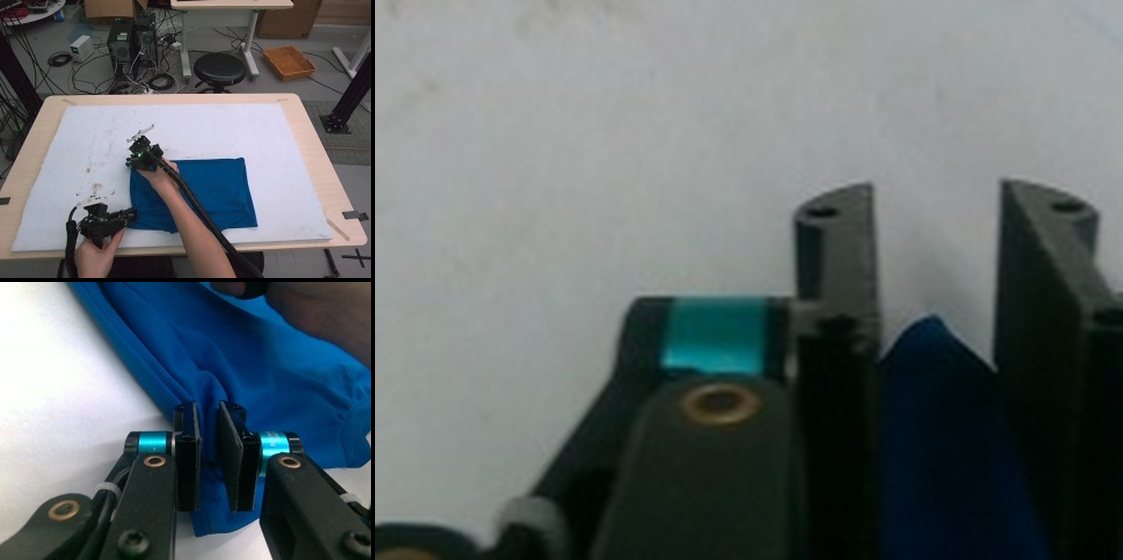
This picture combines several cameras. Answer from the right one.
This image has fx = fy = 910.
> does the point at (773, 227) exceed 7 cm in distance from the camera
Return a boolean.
True
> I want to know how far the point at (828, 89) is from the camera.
13.7 cm.
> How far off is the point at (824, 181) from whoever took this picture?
13.0 cm.
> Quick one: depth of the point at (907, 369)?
10.0 cm.
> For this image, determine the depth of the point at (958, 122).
13.0 cm.
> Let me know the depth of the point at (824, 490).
7.8 cm.
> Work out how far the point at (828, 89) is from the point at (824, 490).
7.5 cm.
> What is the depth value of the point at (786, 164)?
13.3 cm.
